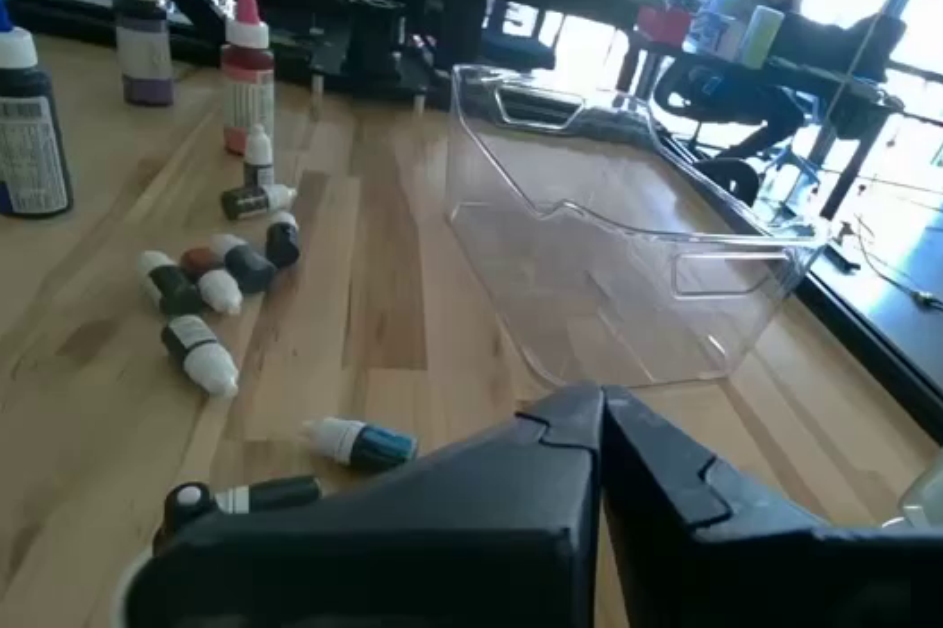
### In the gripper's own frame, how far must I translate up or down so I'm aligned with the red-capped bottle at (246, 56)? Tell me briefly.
The gripper should go 78 mm up.

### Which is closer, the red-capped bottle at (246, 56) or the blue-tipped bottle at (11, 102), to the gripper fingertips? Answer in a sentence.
Of the red-capped bottle at (246, 56) and the blue-tipped bottle at (11, 102), the fingers are closer to the blue-tipped bottle.

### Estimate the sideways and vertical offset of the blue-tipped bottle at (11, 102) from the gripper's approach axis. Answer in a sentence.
The gripper should go 282 mm to the left and 50 mm up.

